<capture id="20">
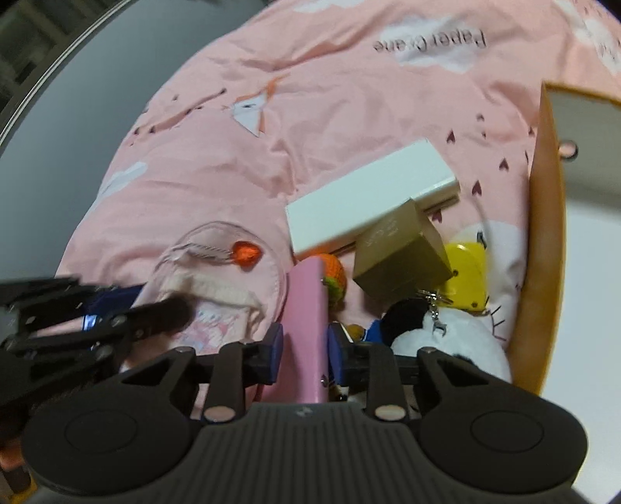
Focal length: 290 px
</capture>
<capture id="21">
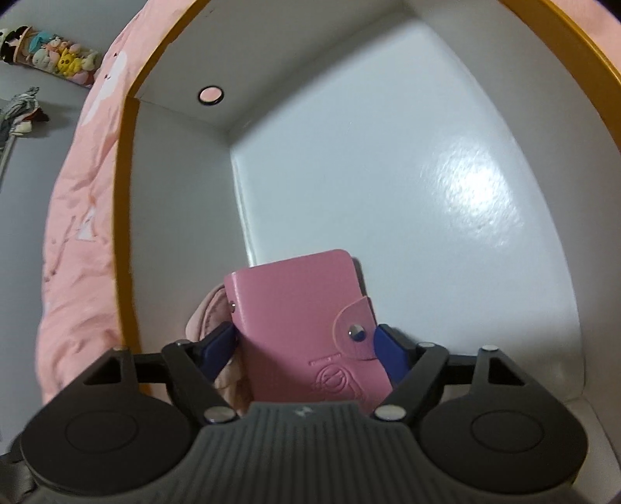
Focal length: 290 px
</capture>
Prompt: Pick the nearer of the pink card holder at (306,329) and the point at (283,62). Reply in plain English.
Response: Of the pink card holder at (306,329) and the point at (283,62), nearest the camera position is the pink card holder at (306,329).

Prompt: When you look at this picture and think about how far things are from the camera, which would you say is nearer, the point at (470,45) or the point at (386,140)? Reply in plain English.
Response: Comparing how far the point at (470,45) and the point at (386,140) are from the camera, the nearer is the point at (470,45).

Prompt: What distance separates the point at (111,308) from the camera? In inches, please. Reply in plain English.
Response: The z-distance from the camera to the point at (111,308) is 12.2 in.

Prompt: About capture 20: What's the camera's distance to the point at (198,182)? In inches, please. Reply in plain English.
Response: The camera's distance to the point at (198,182) comes out to 11.2 in.

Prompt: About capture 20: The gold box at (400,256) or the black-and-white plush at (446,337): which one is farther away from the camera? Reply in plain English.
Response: For the gold box at (400,256) versus the black-and-white plush at (446,337), the deeper object is the gold box.

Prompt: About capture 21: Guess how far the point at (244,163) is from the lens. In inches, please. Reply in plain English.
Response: The photo places the point at (244,163) at a depth of 9.8 in.

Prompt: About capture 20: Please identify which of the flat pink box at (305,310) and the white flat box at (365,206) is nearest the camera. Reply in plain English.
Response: Of the flat pink box at (305,310) and the white flat box at (365,206), the one in front from the camera's view is the flat pink box.

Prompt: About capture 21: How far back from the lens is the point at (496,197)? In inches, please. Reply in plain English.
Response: The camera is separated from the point at (496,197) by 4.9 in.

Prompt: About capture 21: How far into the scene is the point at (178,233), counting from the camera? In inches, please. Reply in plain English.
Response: The distance between the lens and the point at (178,233) is 7.7 in.

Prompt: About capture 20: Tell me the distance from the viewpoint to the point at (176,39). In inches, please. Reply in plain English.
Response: The photo places the point at (176,39) at a depth of 41.9 in.

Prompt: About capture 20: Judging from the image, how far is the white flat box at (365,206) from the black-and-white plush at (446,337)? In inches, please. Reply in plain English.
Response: The Euclidean distance from the white flat box at (365,206) to the black-and-white plush at (446,337) measures 5.4 in.

